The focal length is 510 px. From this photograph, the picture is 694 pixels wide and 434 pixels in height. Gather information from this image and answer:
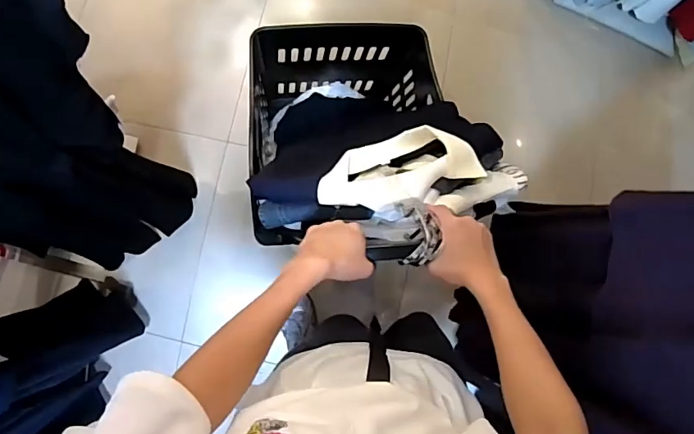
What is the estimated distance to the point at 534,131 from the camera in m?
1.632

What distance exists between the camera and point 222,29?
1.455m

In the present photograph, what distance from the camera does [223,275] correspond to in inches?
52.46

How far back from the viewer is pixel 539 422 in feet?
1.382

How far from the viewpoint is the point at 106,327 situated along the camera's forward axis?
1.124 meters

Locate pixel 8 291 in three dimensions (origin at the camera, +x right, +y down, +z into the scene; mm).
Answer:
(-1031, 224, 1283)

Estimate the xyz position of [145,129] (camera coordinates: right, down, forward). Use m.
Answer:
(-0.583, -0.260, 1.373)

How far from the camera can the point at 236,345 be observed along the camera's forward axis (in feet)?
1.499

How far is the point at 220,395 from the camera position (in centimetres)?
42.6

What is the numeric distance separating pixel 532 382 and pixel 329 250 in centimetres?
26.7

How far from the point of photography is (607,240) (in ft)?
2.448

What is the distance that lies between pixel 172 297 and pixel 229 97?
61.1cm

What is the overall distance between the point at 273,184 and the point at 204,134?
0.740 m

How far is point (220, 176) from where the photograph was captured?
1.410 meters

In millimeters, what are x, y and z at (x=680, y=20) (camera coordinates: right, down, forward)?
(1253, -724, 1464)
